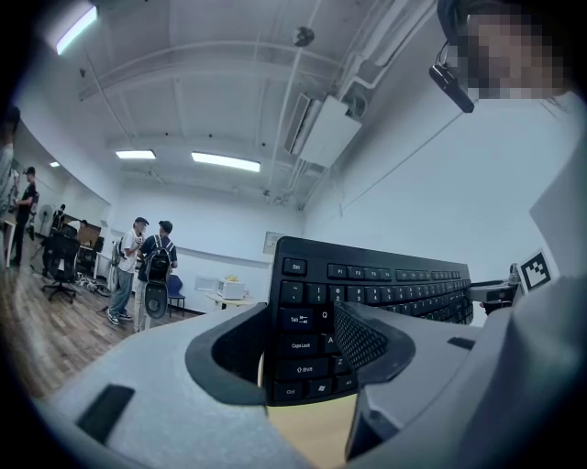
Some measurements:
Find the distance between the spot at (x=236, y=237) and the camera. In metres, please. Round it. 3.01 metres
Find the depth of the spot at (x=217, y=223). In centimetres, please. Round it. 296 centimetres
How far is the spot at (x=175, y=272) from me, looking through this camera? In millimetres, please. 2456 millimetres
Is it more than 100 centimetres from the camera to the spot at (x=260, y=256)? Yes
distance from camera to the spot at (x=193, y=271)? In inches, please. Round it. 102 inches
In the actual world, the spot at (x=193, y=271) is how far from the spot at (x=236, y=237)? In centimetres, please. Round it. 124 centimetres
